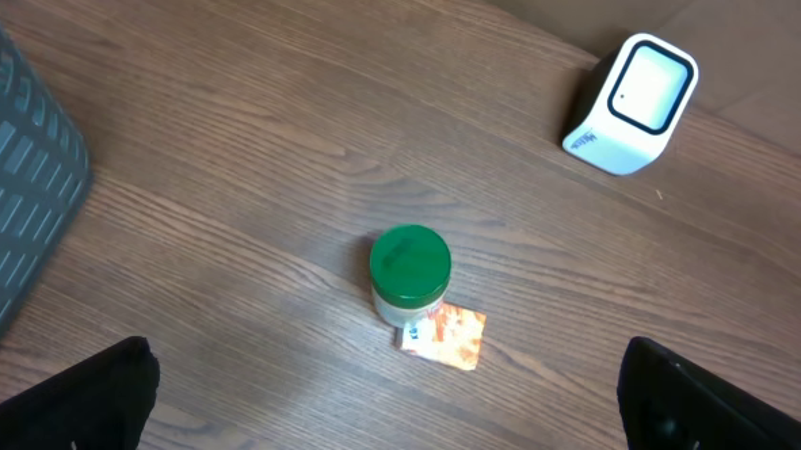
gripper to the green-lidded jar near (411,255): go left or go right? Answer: Right.
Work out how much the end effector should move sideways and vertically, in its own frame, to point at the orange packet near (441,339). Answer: Right by 6.7 cm / down by 21.5 cm.
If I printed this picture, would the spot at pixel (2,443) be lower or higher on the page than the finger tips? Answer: Lower.
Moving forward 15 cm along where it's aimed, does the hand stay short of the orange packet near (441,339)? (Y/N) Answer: Y.
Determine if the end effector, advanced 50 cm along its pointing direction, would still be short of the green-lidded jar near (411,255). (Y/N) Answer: N.
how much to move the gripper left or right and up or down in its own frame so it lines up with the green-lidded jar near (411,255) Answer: Right by 3.4 cm / down by 11.9 cm.
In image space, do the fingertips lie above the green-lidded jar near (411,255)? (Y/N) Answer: N.
